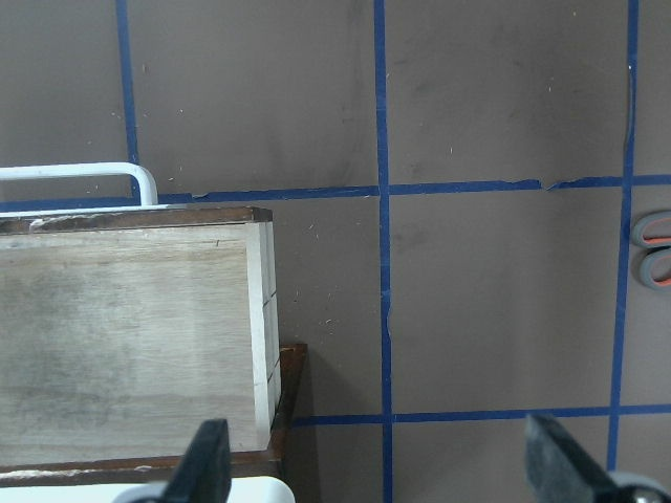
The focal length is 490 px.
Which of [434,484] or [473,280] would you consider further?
[434,484]

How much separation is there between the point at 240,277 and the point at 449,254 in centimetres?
22.2

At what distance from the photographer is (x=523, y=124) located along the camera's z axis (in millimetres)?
468

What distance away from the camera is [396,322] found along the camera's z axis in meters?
0.499

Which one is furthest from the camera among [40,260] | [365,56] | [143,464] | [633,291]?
[633,291]

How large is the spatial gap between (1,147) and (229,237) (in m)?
0.305

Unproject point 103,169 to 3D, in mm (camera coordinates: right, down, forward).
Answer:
(-158, -57, 330)

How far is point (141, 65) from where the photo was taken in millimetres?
464

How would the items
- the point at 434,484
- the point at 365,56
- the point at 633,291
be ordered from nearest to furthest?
1. the point at 365,56
2. the point at 633,291
3. the point at 434,484

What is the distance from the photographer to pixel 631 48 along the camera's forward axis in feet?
1.498

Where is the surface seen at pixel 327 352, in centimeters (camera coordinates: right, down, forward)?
(-0.9, 10.3, 50.5)

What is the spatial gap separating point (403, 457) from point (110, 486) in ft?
1.045

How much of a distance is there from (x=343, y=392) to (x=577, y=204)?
0.302 metres

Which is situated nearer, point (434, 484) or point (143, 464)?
point (143, 464)

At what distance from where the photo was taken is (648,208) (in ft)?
1.571

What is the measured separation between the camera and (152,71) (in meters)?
0.465

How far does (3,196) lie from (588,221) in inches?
22.97

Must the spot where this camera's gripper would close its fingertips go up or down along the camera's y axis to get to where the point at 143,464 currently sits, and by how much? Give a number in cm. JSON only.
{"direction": "down", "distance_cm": 7.2}

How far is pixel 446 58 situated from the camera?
1.509 ft

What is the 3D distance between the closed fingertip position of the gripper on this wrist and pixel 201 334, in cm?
24.1

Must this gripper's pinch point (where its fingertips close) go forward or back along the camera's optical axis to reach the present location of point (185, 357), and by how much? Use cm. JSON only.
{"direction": "forward", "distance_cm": 21.3}

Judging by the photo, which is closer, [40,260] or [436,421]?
[40,260]

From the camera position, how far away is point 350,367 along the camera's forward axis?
0.507 meters

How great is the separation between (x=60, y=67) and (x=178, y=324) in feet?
0.949

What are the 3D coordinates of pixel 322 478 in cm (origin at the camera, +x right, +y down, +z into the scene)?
(-1.5, 24.3, 52.5)

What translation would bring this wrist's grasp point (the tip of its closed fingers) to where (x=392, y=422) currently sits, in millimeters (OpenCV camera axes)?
(47, 122, 355)

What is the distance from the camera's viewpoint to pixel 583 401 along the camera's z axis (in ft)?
1.672
